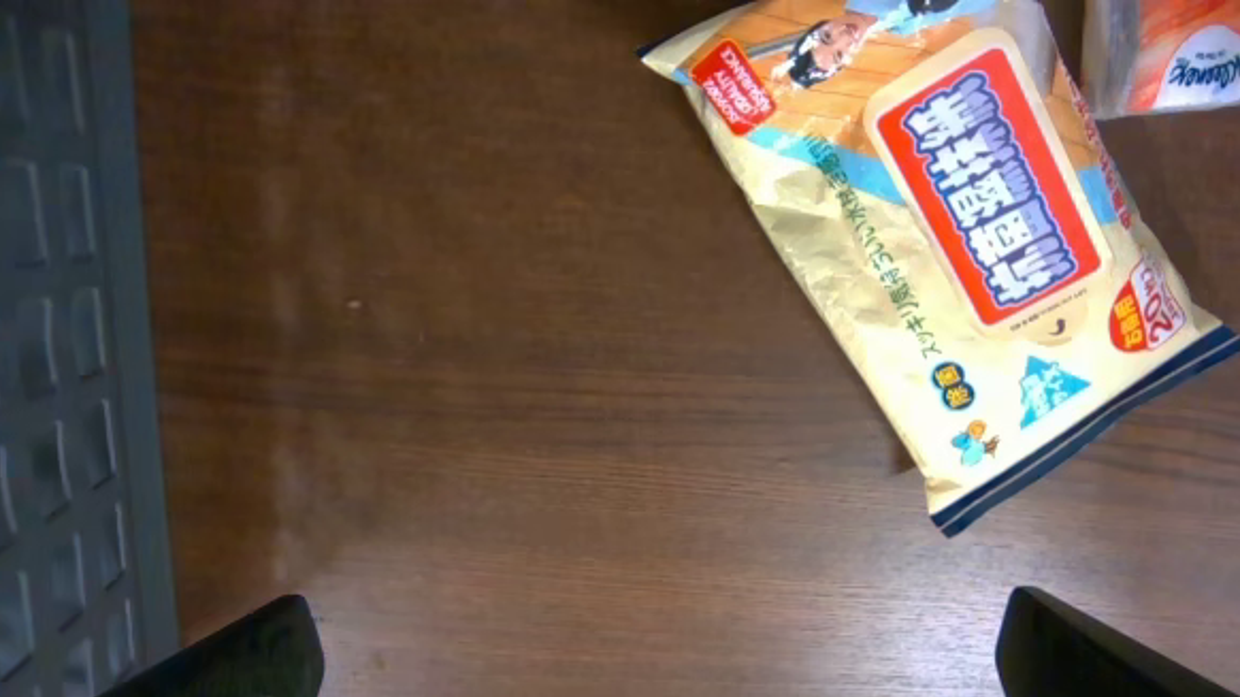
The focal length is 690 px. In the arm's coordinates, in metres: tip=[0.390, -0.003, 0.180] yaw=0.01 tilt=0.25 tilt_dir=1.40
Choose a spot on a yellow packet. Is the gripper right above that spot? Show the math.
Yellow packet: at (891, 109)
Spot straight below the gripper: (641, 371)
Offset right in the image: about 0.083 m
Offset up in the image: about 0.096 m
Image right, in the arm's axes = (cos(yaw), sin(yaw)) = (cos(0.01), sin(0.01)) = (1.000, 0.010)
Image up, in the arm's axes = (-sin(yaw), cos(yaw)) = (-0.010, 1.000)
Move = offset right * image right + offset up * image up = 0.083 * (1.000, 0.010) + 0.096 * (-0.010, 1.000) = (0.082, 0.097) m
Target = tip + move = (0.390, -0.003) + (0.082, 0.097) = (0.472, 0.094) m
Distance to move = sqrt(0.082^2 + 0.097^2) = 0.127 m
Lined up (within 0.02 m)? 0.127 >= 0.02, so no
